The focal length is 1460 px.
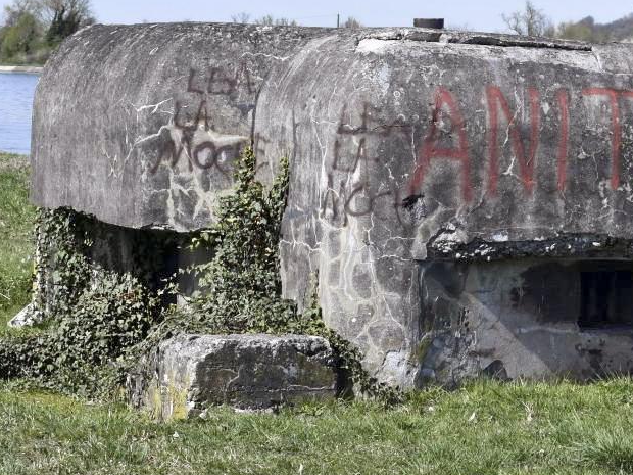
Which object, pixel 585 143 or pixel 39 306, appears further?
pixel 39 306

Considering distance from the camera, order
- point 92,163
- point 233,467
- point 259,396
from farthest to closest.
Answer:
1. point 92,163
2. point 259,396
3. point 233,467

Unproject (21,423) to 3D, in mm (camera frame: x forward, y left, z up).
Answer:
(8746, 1717, -1083)

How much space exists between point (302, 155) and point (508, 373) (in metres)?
2.06

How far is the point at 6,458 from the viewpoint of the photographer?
790 centimetres

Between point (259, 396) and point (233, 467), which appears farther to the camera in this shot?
point (259, 396)

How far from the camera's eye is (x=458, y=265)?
9758mm

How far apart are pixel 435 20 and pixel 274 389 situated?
2.97 metres

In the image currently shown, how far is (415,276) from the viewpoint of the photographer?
31.4ft

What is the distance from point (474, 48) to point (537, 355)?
2.17 meters

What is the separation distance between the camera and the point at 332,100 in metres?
9.69

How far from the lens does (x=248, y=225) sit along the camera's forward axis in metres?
10.6

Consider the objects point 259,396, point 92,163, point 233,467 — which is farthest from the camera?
point 92,163

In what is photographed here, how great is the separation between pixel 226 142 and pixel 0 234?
859 cm

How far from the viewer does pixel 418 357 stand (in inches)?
380

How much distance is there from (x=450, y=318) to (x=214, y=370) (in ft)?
5.32

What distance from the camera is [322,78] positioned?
10.0 m

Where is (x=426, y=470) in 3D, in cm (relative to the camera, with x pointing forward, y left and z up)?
(764, -57, -121)

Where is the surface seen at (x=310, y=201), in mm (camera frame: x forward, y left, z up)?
(10045, 38, 245)

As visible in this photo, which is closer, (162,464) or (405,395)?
(162,464)

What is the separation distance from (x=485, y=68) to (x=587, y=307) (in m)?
2.18

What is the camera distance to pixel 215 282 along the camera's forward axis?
10600 mm

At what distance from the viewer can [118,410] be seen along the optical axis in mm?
10025
